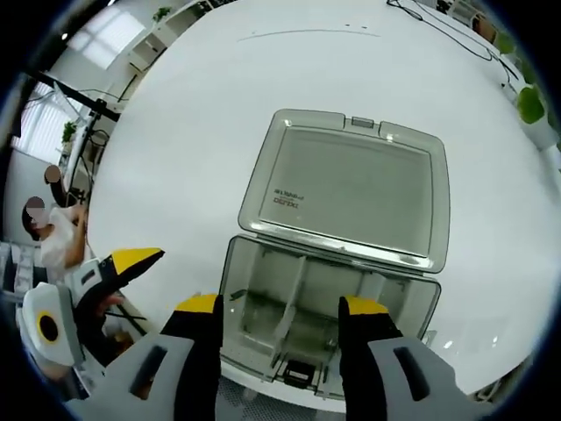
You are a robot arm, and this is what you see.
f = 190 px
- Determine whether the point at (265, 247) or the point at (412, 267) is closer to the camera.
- The closer one is the point at (412, 267).
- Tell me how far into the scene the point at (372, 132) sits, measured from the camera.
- 0.140m or so.
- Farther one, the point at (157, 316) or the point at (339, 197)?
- The point at (157, 316) is more distant.
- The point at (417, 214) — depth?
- Depth: 0.119m.
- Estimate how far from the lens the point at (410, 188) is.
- 0.126m or so.
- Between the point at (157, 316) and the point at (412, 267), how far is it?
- roughly 0.330m
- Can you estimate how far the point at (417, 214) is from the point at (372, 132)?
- Straight line: 0.081m.
